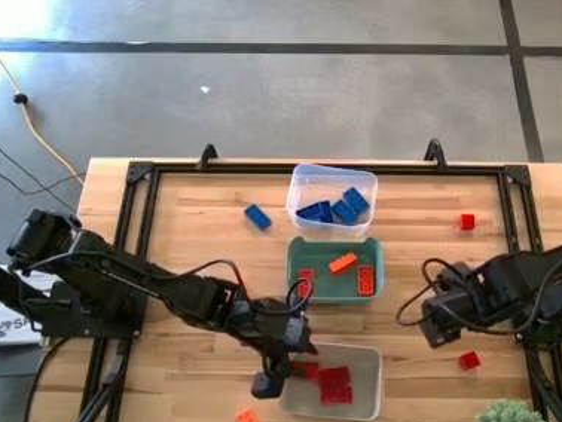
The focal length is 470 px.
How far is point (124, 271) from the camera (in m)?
0.679
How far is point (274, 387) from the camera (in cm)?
76.7
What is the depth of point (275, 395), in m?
0.769
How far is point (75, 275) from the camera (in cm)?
77.8
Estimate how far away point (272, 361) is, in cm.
80.8
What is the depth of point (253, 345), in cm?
79.1
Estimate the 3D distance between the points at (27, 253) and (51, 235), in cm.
3.9
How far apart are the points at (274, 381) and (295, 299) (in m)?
0.153
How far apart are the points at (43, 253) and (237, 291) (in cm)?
28.0
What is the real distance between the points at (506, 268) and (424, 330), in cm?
20.5
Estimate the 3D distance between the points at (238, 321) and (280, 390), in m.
0.139
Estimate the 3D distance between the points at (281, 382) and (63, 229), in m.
0.410
